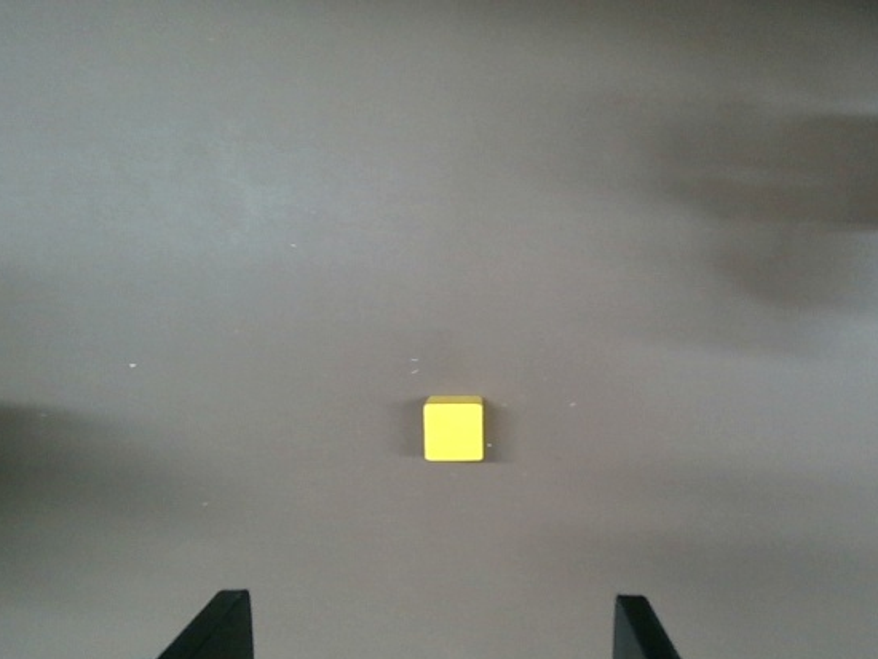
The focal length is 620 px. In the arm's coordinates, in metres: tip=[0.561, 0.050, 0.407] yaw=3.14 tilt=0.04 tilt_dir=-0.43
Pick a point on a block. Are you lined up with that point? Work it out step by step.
Block: pixel (455, 430)
Spot straight below the gripper: (478, 412)
Offset right in the image ≈ -0.020 m
Offset up in the image ≈ -0.014 m
Image right, in the arm's axes = (cos(yaw), sin(yaw)) = (cos(3.14), sin(3.14)) = (-1.000, 0.002)
Image up, in the arm's axes = (-sin(yaw), cos(yaw)) = (-0.002, -1.000)
Move = offset right × image right + offset up × image up = -0.020 × (-1.000, 0.002) + (-0.014) × (-0.002, -1.000) = (0.020, 0.014) m
Target = tip + move = (0.561, 0.050) + (0.020, 0.014) = (0.581, 0.064) m
Length of the move = √(0.020² + 0.014²) = 0.024 m
Lined up (within 0.02 m)? 0.024 ≥ 0.02, so no
